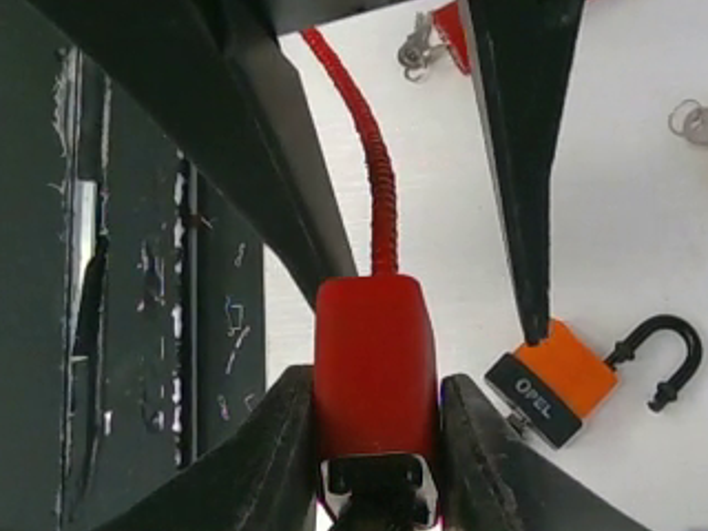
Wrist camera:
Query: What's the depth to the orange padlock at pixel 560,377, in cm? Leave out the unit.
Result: 37.5
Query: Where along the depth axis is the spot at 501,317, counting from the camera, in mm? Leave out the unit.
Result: 407
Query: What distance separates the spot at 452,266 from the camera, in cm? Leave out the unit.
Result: 41.8
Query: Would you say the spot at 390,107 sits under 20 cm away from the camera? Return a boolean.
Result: False
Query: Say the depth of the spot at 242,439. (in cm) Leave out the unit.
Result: 11.0
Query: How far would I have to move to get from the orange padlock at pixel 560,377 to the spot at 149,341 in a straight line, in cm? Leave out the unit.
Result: 20.5
